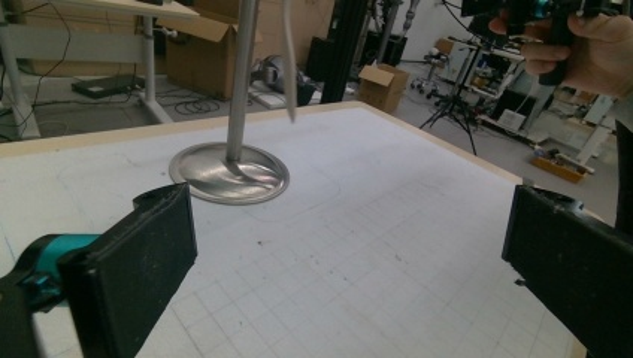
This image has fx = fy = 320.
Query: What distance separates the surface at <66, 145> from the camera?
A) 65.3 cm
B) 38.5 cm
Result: B)
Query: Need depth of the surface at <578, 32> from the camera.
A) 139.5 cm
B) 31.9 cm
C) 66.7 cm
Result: B)
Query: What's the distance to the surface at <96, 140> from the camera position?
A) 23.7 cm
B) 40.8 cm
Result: B)
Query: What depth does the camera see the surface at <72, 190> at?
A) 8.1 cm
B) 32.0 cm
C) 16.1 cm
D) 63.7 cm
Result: B)
